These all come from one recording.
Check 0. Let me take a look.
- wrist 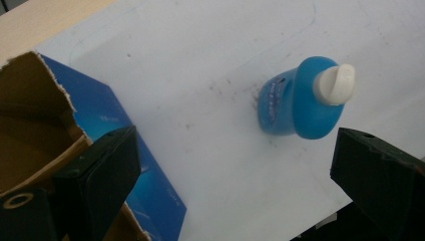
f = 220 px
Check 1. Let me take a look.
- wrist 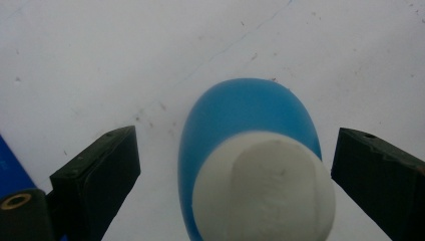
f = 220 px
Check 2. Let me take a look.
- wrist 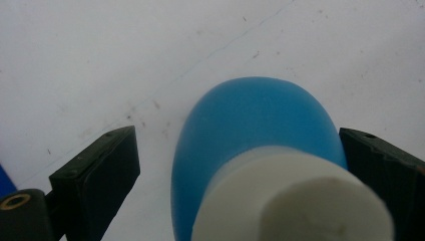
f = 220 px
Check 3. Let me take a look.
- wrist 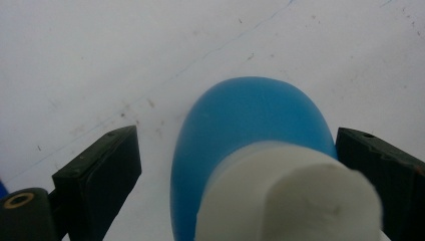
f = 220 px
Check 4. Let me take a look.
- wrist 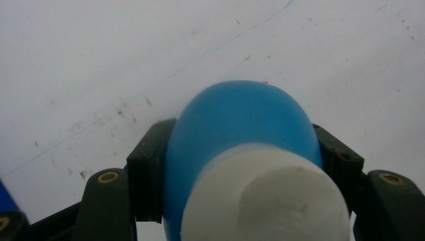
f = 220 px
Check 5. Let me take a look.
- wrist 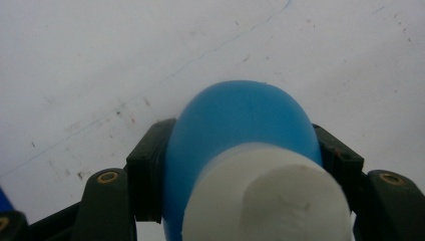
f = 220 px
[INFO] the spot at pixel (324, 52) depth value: 23.0 centimeters
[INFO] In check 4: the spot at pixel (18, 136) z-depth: 22.4 centimeters
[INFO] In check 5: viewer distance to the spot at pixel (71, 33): 22.2 centimeters
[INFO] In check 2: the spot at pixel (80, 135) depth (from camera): 22.6 centimeters
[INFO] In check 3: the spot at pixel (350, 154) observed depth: 8.6 centimeters
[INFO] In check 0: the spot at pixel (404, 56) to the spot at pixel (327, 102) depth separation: 19.2 centimeters
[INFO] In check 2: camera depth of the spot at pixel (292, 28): 21.8 centimeters
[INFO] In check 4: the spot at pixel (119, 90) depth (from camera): 22.5 centimeters
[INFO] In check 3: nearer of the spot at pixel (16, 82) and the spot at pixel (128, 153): the spot at pixel (128, 153)
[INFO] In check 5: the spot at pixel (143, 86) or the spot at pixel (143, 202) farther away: the spot at pixel (143, 86)
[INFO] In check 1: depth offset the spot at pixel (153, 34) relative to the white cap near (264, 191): 19.9 centimeters
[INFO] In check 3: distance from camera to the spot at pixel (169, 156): 22.4 centimeters
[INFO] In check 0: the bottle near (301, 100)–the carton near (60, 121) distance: 35.9 centimeters
